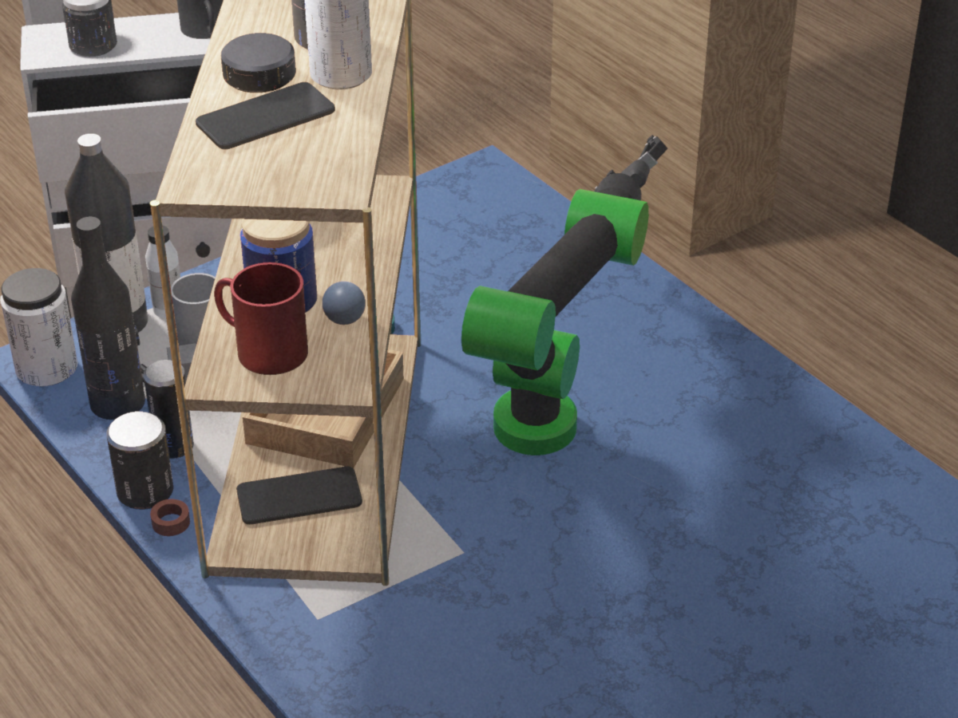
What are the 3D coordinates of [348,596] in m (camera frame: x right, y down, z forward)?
(-0.160, 0.292, 2.313)

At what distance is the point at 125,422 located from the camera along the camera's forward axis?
2399 millimetres

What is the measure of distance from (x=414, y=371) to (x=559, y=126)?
70.97 inches

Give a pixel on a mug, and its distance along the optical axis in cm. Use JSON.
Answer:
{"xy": [267, 317], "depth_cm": 213.6}

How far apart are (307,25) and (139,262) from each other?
2.168ft

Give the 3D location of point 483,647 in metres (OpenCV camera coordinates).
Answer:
(0.005, 0.345, 2.248)

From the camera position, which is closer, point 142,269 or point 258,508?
point 258,508

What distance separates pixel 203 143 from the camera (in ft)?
6.804

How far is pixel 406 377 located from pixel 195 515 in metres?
0.449

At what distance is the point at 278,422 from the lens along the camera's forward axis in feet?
8.092

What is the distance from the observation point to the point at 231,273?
7.691 feet

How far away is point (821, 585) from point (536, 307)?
497 millimetres

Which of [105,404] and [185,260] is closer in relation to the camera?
[105,404]

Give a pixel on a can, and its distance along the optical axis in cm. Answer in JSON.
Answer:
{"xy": [258, 62], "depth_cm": 214.1}

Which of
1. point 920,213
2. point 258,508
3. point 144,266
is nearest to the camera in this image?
point 258,508

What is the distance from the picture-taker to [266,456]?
97.85 inches

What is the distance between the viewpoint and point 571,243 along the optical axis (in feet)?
7.915

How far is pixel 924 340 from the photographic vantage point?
12.787ft

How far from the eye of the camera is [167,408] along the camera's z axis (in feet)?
8.028
